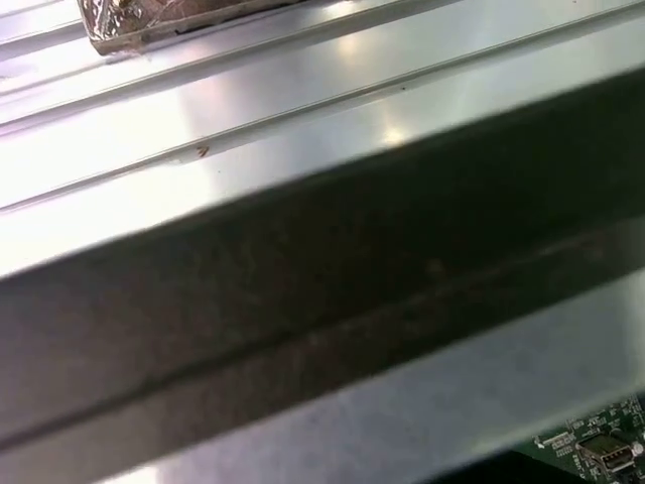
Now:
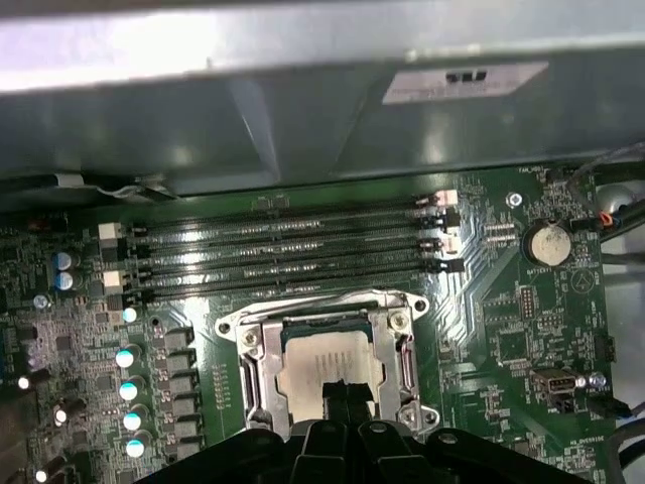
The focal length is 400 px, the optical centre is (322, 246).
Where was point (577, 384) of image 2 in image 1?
[635, 452]
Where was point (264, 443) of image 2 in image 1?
on the gripper
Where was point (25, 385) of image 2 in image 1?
out of view
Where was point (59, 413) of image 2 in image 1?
out of view
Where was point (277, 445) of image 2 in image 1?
on the gripper
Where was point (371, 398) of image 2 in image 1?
out of view
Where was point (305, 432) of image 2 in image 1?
out of view
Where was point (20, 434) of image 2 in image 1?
out of view
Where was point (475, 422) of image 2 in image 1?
out of view
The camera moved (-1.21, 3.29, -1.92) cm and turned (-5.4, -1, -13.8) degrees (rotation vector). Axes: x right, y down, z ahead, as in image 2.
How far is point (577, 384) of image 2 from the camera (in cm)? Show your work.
In image 1: (635, 452)
Lens distortion: small
Without the rotation = (635, 452) rotated by (5.4, 1, 13.8) degrees = (578, 474)
Shift in y = 474 - 384 = 90 px
Pixels from centre = 474 - 246 = 228 px
Depth = (focal length * move down - pixels from centre * move ahead) / shift = (400 * 3.29 - 228 * (-1.92)) / 90 = (1316 - (-437.76)) / 90 = 1753.76 / 90 = 19.5 cm
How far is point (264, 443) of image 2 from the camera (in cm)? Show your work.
In image 1: it moves with the camera, so can't triangulate
Estimated depth ≈ 10.8 cm
